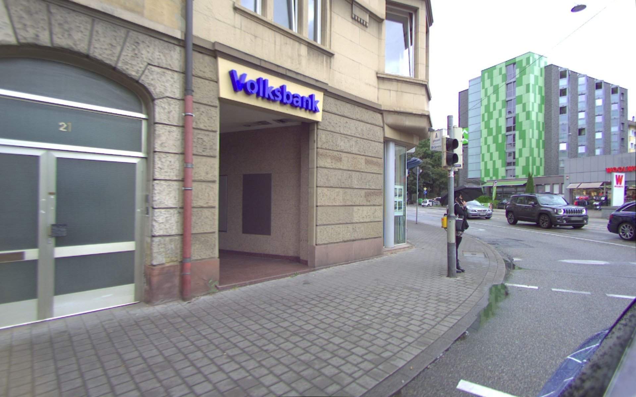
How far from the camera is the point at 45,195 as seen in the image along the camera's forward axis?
401cm

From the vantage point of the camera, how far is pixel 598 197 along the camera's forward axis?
3494 centimetres

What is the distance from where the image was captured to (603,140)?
5381 cm

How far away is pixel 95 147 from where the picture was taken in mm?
4416

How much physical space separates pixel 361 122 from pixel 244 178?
10.1 feet

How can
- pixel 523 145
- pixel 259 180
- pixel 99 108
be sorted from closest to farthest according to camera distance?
pixel 99 108 → pixel 259 180 → pixel 523 145

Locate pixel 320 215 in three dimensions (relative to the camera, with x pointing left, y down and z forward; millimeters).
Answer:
(-143, 408, 6808)

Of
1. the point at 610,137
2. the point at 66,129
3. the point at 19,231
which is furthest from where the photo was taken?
the point at 610,137

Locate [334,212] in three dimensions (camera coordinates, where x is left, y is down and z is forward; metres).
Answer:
(-0.44, 0.38, 7.07)

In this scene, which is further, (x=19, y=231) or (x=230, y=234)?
(x=230, y=234)

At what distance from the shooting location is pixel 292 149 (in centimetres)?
753

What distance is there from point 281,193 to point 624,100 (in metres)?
76.6

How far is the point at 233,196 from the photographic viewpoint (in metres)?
8.24

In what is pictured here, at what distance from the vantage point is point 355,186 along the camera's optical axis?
761 cm

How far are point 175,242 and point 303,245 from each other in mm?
2938

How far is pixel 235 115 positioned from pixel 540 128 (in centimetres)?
5549

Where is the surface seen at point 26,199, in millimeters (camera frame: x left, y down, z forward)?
(3390, 52, 3885)

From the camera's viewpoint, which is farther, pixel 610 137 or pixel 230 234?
pixel 610 137

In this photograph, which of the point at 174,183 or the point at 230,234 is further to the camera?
the point at 230,234

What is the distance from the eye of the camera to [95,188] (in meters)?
4.39

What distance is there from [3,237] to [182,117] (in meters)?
2.48

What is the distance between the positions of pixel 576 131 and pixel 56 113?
6515 centimetres

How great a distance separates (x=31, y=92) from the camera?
12.8 feet
